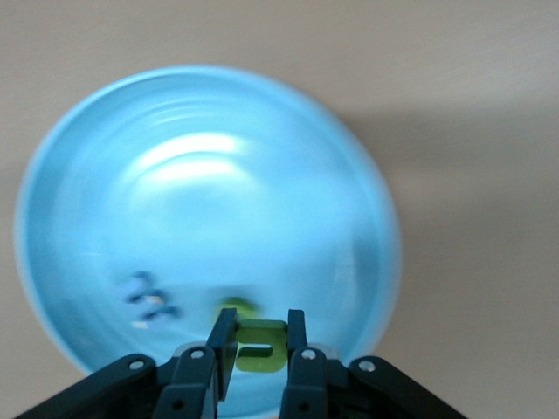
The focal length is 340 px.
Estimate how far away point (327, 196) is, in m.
0.185
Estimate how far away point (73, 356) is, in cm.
19.5
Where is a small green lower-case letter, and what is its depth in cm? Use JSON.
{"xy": [259, 346], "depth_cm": 15.1}
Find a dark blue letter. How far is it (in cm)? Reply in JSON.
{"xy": [147, 299], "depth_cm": 20.3}
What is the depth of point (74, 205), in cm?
19.2
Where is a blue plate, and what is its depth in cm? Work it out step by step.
Position in the image: (288, 140)
Edges: (15, 224), (395, 211)
Size in pixels = √((395 - 15)² + (224 - 211)²) = 380 px
True size ≈ 20.6 cm
Depth = focal length · true size / size in pixels = 340 · 20.6 / 380 = 18.4 cm
